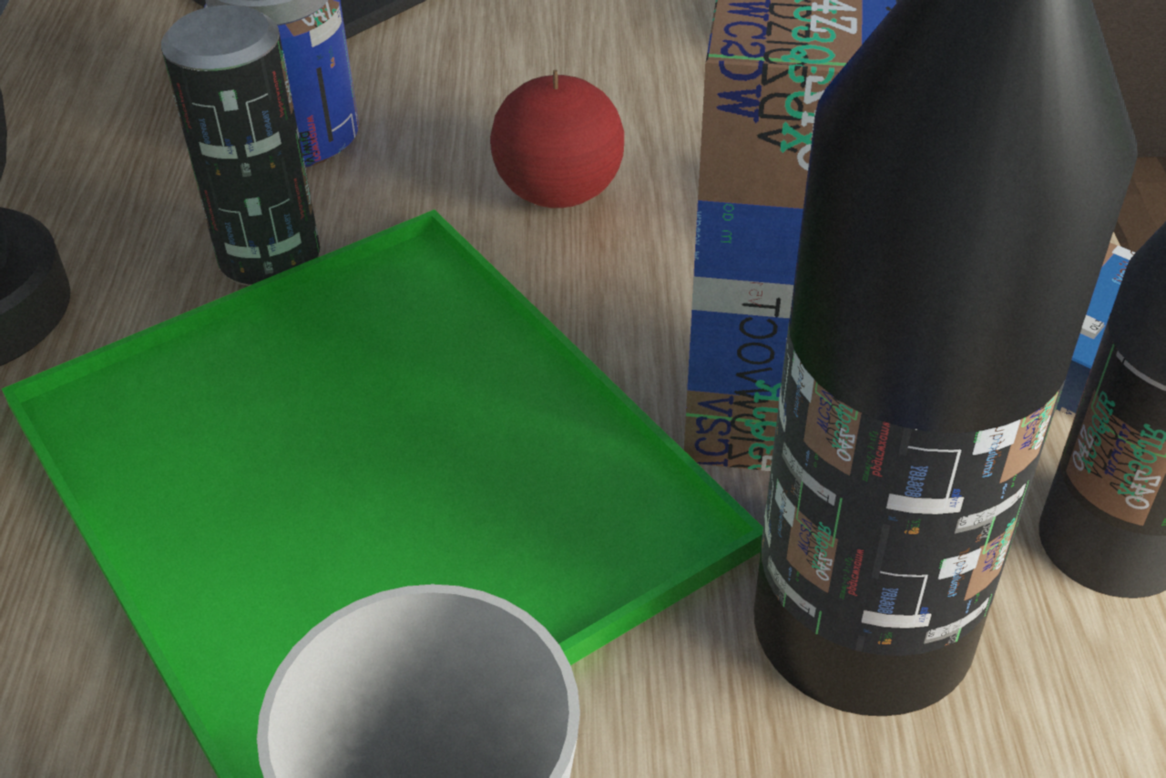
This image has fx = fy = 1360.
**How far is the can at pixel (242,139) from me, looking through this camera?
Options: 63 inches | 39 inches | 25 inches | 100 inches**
25 inches

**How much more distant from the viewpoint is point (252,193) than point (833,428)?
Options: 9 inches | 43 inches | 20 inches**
9 inches

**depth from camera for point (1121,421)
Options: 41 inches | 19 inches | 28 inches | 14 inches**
19 inches

